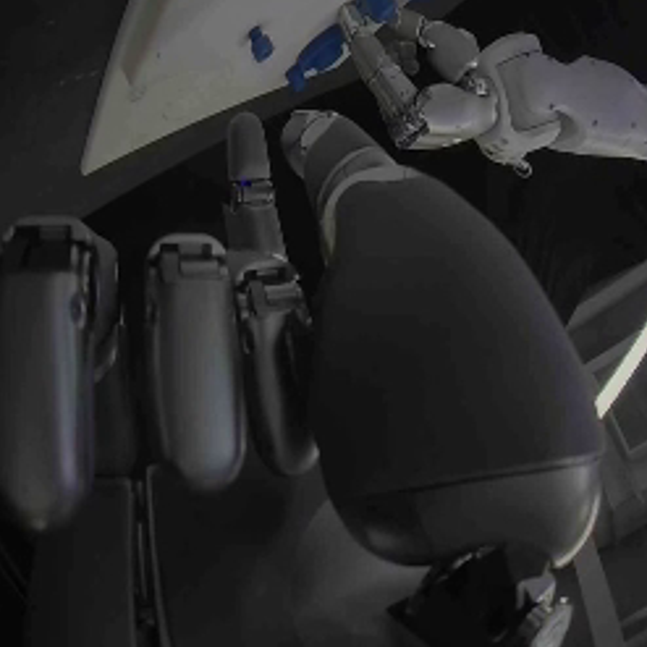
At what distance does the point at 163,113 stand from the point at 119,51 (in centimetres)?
9.7

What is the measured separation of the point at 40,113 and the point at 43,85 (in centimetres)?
2.1

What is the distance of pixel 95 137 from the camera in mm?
176

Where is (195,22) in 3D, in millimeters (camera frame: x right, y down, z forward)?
(-57, -101, 122)

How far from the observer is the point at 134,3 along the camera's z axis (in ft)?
0.34

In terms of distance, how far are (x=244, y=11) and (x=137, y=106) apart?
87 millimetres

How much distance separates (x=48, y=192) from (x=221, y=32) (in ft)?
0.53

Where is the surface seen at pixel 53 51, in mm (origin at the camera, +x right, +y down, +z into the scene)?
(-114, -82, 101)

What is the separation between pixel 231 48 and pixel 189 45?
39 mm

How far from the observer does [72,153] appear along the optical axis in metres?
0.18

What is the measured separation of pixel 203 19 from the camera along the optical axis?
12.4 centimetres

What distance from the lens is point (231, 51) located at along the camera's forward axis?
6.78 inches

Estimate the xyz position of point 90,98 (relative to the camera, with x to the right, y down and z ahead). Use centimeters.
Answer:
(-12.8, -9.0, 14.8)

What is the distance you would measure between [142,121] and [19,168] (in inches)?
3.43

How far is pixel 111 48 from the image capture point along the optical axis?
0.13 metres

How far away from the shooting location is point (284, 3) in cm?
16.1

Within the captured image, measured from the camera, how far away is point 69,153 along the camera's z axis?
17.8 centimetres

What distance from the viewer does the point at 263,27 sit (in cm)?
17.1
